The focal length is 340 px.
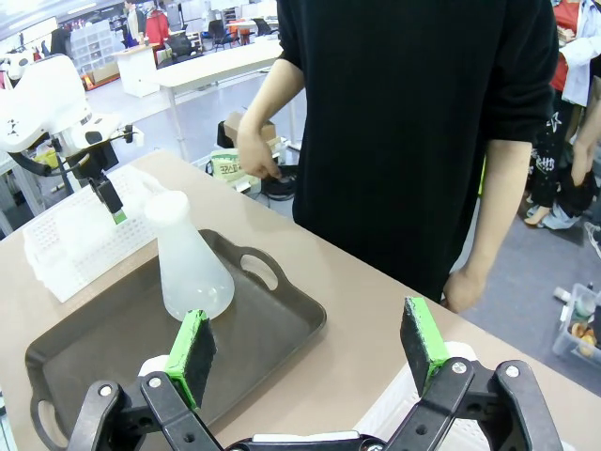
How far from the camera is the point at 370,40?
36.9 cm

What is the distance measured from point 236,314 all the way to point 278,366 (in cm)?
11.2

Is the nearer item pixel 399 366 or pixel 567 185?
pixel 399 366

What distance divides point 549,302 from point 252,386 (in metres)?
1.57

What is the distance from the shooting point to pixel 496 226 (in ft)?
1.52

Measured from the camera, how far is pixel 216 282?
0.44 m

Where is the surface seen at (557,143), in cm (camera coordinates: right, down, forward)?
(137.5, -48.5, 141.2)

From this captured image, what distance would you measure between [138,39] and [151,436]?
6112 mm

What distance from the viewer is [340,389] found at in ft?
1.20

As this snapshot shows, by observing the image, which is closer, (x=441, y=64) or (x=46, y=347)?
(x=441, y=64)

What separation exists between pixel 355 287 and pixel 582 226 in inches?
83.12

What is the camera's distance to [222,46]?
564.5 centimetres

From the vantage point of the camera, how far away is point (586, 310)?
1.07 meters

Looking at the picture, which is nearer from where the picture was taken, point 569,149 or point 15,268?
point 15,268

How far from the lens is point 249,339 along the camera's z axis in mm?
422

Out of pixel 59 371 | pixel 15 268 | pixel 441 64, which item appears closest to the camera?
pixel 441 64

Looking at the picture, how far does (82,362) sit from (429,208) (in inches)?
21.45

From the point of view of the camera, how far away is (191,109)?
3.88 metres

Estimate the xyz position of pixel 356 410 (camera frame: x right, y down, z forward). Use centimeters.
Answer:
(6.2, 19.8, 34.4)

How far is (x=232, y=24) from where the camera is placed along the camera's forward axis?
5.56 meters

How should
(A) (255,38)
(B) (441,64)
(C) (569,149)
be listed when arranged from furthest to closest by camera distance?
1. (A) (255,38)
2. (C) (569,149)
3. (B) (441,64)

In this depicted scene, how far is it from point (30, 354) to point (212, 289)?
1.043 ft

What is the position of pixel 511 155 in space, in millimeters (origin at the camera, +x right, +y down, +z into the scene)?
(297, -110, 409)
